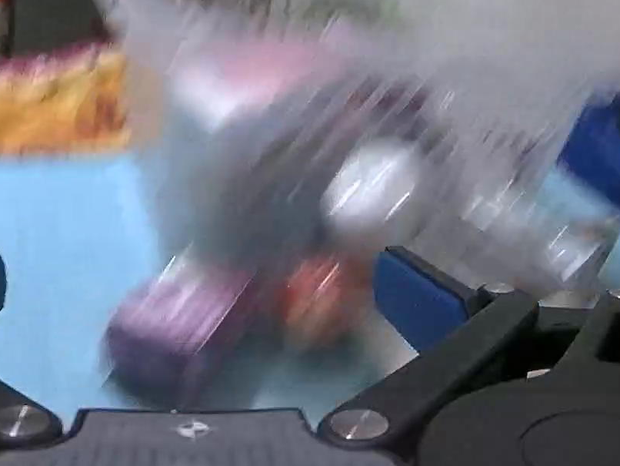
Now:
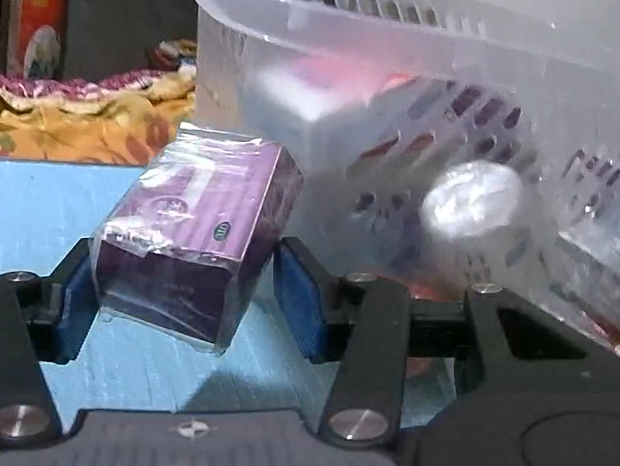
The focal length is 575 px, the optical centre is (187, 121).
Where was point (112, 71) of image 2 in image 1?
[61, 41]
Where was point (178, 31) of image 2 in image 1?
out of view
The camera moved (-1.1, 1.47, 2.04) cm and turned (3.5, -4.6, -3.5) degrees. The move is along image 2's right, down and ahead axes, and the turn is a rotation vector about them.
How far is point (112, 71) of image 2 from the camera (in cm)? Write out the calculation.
Same point in image 1: (61, 41)
Lens distortion: small
With the camera's turn undone = (61, 41) rotated by (-3.5, 4.6, 3.5) degrees = (113, 71)
Disparity in x = 113 − 112 = 1 px, too small to triangulate
Estimated depth ≈ 270.8 cm
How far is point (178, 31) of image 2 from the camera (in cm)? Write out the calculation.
Same point in image 1: out of view, so can't triangulate
Estimated depth ≈ 269.9 cm
